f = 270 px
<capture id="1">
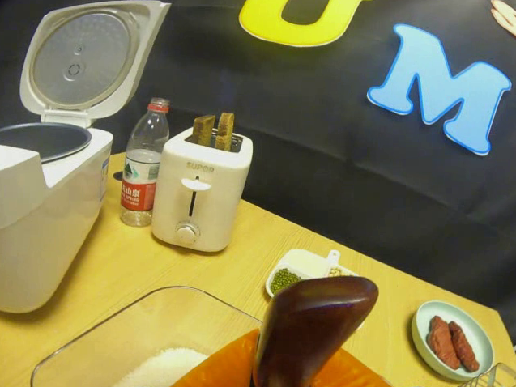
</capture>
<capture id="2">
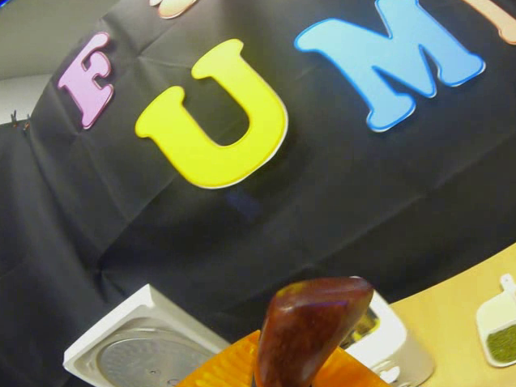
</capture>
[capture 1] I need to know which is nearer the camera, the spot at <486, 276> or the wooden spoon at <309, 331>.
the wooden spoon at <309, 331>
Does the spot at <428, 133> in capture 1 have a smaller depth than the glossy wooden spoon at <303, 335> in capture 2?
nope
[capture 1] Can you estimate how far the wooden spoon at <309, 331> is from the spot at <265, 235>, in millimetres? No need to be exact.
413 mm
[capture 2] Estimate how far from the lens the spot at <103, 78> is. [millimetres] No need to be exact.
611 mm
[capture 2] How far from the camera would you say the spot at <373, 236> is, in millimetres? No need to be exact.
489 mm
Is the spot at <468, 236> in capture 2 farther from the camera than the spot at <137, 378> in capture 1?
yep
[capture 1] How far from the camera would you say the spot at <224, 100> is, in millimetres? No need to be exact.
609 mm
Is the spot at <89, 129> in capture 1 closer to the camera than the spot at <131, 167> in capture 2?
yep
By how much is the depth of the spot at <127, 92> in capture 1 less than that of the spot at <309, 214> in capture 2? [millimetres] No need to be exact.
228 mm
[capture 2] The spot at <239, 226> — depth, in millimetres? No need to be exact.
570 mm
